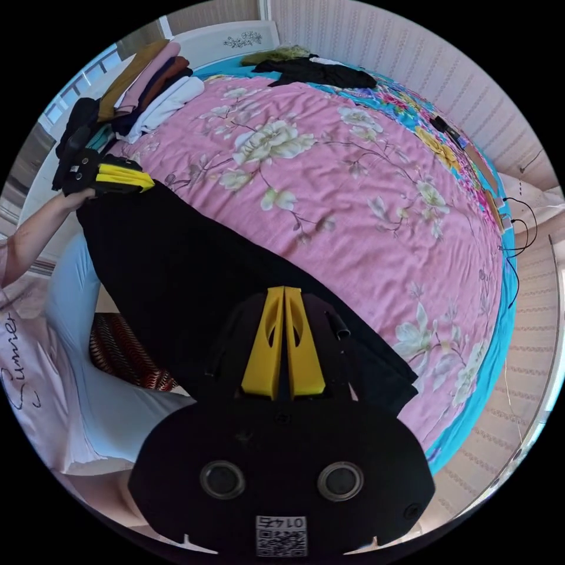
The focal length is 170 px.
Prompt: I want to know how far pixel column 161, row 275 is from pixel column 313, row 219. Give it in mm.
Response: approximately 233 mm

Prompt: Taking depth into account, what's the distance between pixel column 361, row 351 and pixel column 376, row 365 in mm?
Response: approximately 33 mm

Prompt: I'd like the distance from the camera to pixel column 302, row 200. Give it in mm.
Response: approximately 217 mm

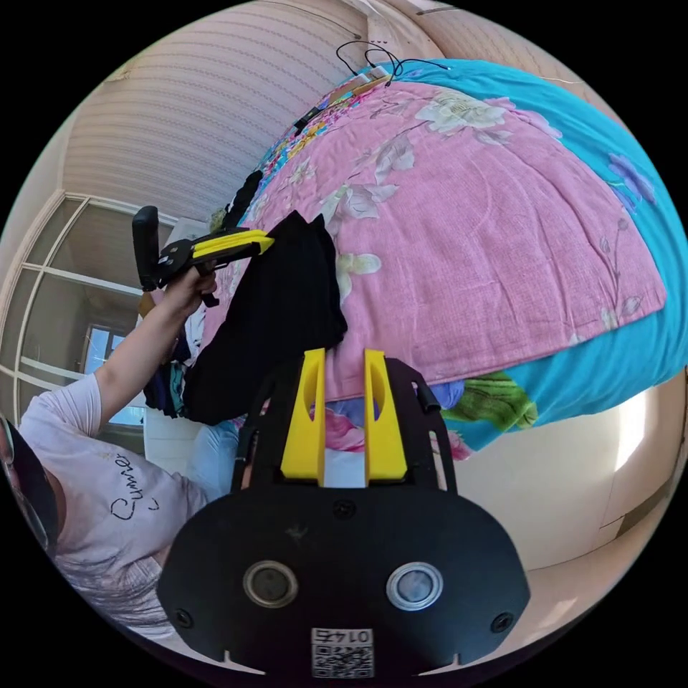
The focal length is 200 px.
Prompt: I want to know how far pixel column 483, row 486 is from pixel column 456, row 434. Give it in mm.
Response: approximately 541 mm

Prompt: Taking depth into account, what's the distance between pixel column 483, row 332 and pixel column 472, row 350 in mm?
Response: approximately 12 mm

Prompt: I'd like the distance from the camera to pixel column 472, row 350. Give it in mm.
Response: approximately 106 mm

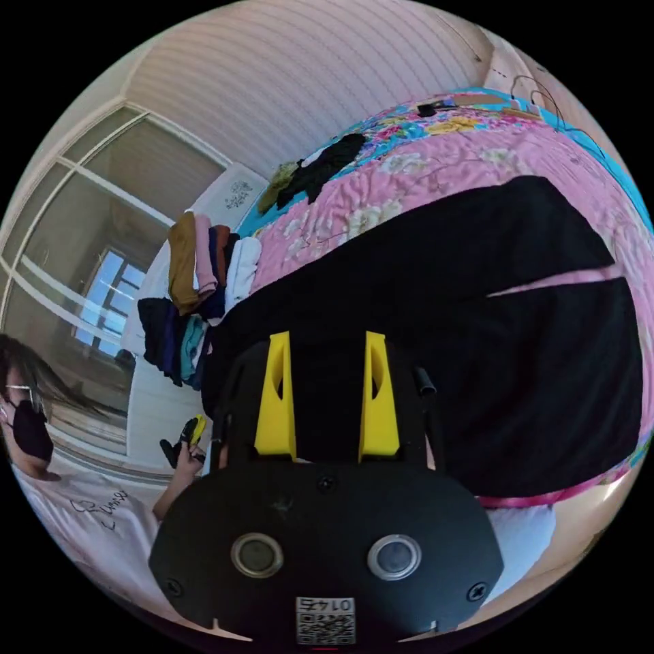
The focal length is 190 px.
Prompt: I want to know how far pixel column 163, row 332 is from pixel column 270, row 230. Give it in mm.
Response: approximately 584 mm

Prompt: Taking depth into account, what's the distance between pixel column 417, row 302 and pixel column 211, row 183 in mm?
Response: approximately 1746 mm

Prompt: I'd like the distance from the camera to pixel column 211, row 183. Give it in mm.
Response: approximately 1071 mm

